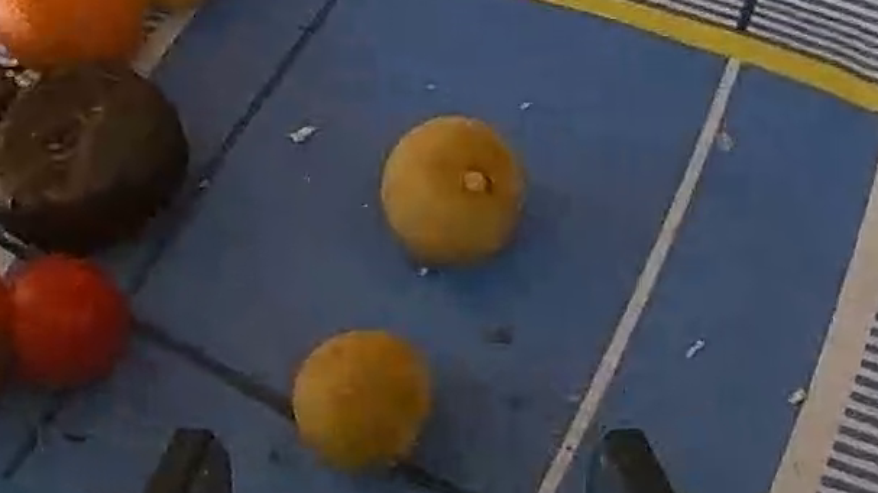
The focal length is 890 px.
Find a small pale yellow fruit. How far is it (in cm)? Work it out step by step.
Position in the image: (365, 392)
Endpoints: (361, 330), (361, 469)
Span in pixels = 469 − 330 = 139 px
Real span ≈ 2.3 cm
Depth = focal length × real span ÷ span in pixels = 890 × 2.3 ÷ 139 = 14.7 cm
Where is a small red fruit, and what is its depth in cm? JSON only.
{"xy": [67, 314], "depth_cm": 16.0}
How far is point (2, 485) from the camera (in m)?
0.16
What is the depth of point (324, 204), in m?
0.18
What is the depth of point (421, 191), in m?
0.16
